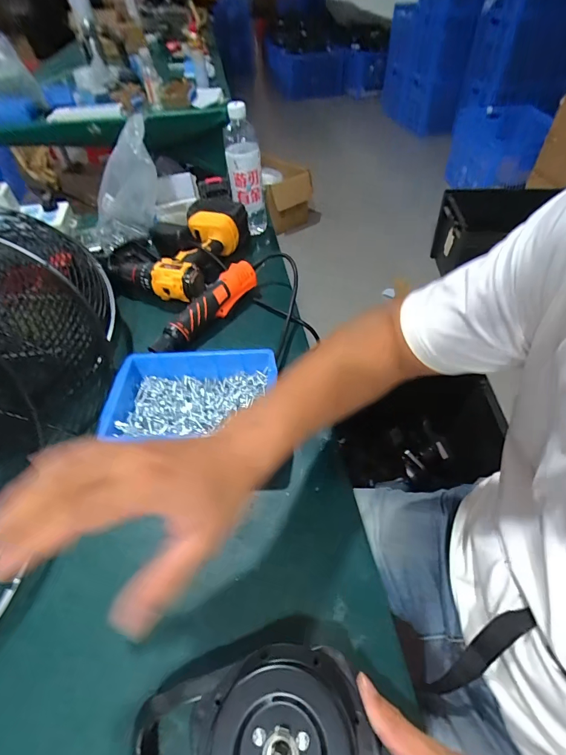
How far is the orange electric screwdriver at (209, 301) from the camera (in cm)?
60.8
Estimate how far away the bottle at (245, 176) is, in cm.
75.1
